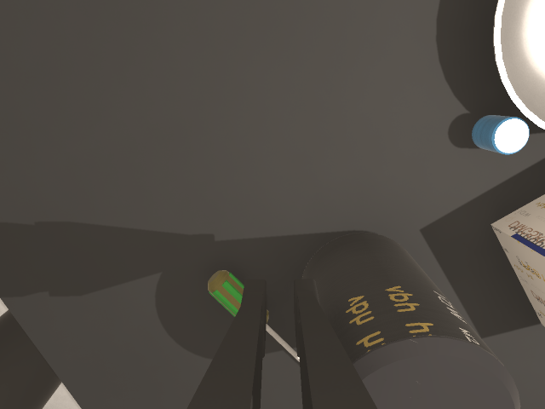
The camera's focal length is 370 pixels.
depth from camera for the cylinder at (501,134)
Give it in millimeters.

Approx. 191 millimeters

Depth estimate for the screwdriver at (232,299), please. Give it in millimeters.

Approx. 224 millimeters

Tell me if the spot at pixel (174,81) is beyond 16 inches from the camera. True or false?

False

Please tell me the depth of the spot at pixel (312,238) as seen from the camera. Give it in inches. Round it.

Approx. 9 inches

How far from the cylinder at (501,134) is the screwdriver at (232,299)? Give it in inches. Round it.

Approx. 7 inches

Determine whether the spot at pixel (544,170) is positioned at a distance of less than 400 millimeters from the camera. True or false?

True

